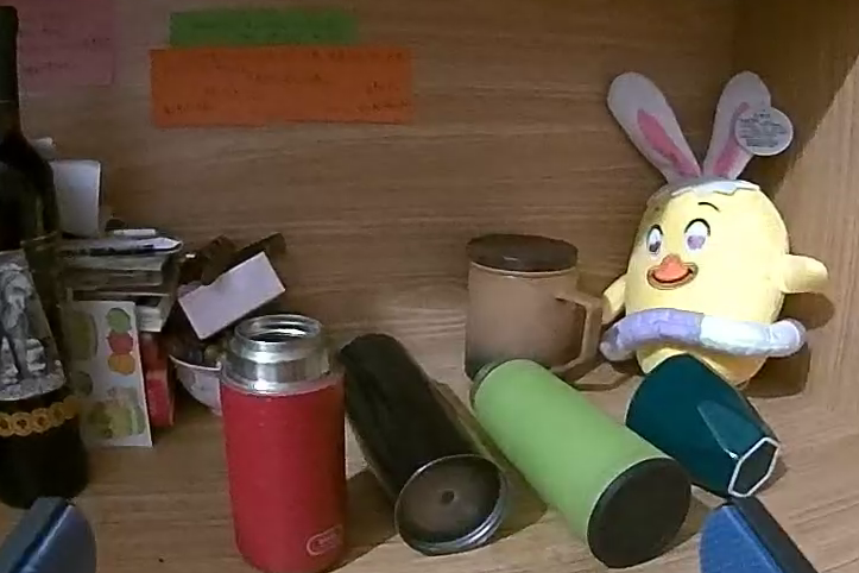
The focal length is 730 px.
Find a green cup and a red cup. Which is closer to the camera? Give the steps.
Green cup: at (579, 464), depth: about 36.9 cm
Red cup: at (283, 454), depth: about 33.3 cm
Comparison: 33.3 < 36.9
Closer: red cup
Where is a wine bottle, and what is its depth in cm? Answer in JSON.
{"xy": [7, 288], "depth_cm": 35.8}
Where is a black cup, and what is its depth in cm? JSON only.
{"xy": [424, 439], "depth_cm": 38.6}
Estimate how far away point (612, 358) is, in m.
0.597
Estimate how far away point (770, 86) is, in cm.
57.9
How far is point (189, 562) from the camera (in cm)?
36.2
